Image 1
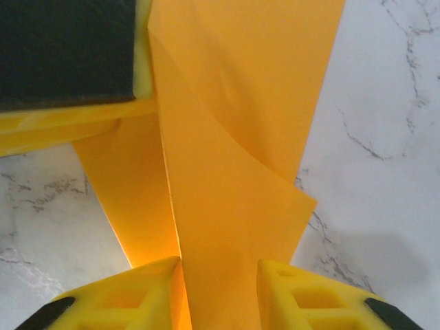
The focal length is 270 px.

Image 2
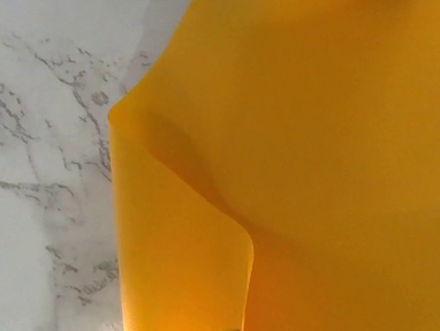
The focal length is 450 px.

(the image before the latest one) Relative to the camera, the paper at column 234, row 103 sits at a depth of 11.1 centimetres.
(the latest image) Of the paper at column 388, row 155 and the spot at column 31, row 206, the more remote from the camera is the spot at column 31, row 206.
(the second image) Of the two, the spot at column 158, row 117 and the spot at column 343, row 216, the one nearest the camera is the spot at column 343, row 216.
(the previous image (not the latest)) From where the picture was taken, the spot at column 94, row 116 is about 5.7 centimetres away.
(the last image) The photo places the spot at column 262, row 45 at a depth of 11.1 centimetres.
